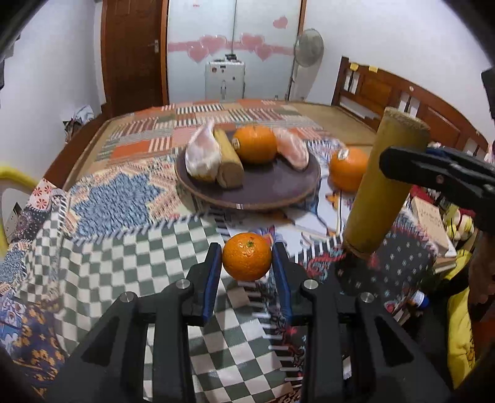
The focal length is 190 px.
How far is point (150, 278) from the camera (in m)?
0.142
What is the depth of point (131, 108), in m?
2.055
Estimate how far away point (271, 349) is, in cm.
10.6
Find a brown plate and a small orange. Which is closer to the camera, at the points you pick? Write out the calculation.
Brown plate: pixel (274, 185), depth ~ 23.6 cm
Small orange: pixel (246, 256), depth ~ 11.0 cm
Compare the depths: 11.0 < 23.6
Answer: small orange
